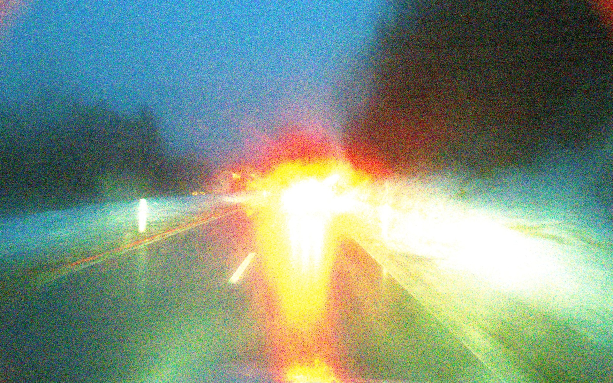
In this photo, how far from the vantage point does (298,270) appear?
9.89 metres

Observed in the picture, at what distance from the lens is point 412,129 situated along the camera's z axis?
32102mm

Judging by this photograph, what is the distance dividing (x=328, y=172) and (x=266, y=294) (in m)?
57.9

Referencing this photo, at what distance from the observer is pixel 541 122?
46.3 feet

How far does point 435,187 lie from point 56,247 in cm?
1303

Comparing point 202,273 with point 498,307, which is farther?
point 202,273

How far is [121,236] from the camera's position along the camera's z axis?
13919 mm

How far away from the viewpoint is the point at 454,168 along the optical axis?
63.2 feet

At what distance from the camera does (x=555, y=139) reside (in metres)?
13.8

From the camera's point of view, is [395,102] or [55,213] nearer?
[55,213]

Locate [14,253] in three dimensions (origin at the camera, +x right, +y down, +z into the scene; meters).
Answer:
(-5.98, 1.25, 10.40)

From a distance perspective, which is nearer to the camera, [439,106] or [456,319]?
[456,319]

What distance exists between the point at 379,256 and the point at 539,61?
693cm

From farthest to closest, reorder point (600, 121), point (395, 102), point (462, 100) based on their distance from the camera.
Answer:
point (395, 102) → point (462, 100) → point (600, 121)

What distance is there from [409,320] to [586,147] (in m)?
8.39

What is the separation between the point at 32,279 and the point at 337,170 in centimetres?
5761

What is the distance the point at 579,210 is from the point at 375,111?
96.8 ft

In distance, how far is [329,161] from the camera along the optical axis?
65.0 m

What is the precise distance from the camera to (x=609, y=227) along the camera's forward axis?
758 cm

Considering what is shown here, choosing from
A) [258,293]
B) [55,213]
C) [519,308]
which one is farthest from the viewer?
[55,213]

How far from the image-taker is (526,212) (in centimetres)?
1028

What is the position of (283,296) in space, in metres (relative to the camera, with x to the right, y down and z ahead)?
(-0.40, 1.48, 7.36)

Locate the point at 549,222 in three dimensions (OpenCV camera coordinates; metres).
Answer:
(4.25, 0.59, 9.20)
